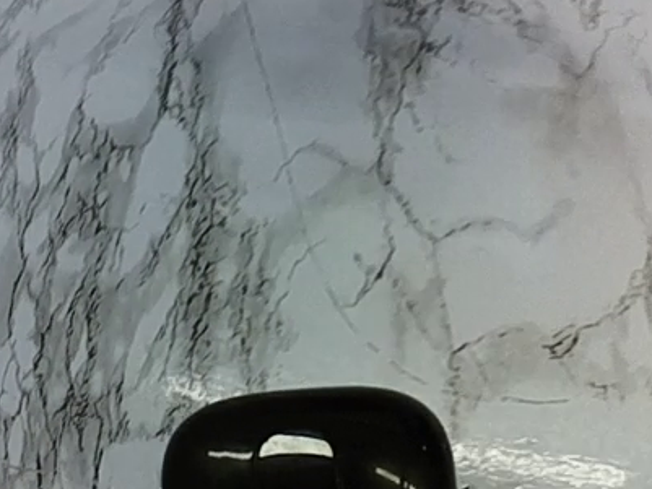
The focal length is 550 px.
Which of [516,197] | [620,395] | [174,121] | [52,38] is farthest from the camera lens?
[52,38]

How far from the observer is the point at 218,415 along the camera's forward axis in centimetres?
9.1

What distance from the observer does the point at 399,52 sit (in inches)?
9.07

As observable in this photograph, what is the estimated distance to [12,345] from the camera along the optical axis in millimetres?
207

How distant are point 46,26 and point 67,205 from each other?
141mm

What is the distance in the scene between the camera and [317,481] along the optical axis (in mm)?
84

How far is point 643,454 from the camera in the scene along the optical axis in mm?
153

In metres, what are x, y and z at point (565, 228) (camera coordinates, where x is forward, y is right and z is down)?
(0.187, 0.087, -0.006)

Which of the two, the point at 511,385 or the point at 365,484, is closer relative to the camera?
the point at 365,484

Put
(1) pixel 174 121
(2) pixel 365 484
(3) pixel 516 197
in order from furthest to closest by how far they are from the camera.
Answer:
(1) pixel 174 121, (3) pixel 516 197, (2) pixel 365 484

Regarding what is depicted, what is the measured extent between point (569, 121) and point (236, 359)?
0.523ft

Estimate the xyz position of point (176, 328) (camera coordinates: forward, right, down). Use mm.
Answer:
(197, -55, 31)

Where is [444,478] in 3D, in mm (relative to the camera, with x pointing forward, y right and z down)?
(86, 20, 40)

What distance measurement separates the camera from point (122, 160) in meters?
0.23

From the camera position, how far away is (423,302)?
18.6 cm

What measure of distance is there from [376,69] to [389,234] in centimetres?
7.8

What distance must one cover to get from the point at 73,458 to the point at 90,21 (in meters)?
0.24

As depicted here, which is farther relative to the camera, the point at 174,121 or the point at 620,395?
the point at 174,121

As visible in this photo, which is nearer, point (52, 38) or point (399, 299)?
point (399, 299)

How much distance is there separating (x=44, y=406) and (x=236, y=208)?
0.11 metres

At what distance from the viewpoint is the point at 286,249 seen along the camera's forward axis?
0.665ft

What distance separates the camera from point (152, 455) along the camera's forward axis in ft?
0.59

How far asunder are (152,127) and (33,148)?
7.0 cm
